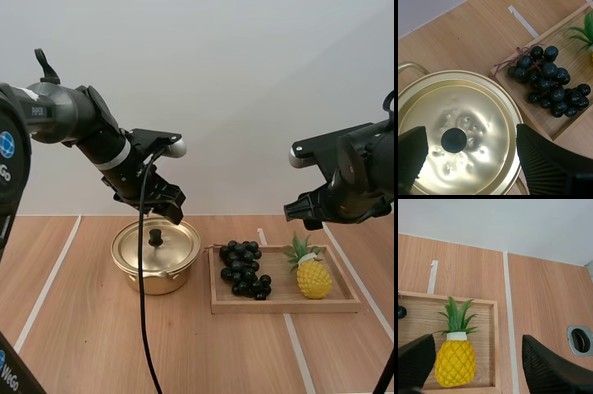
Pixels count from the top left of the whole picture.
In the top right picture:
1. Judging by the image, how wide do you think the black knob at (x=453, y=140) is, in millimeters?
The black knob at (x=453, y=140): about 26mm.
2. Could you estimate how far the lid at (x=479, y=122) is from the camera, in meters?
It's 0.192m away.
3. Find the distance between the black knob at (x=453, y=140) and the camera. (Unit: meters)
0.159m, roughly.
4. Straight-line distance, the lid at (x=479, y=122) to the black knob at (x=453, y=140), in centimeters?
Estimated: 4.3cm.
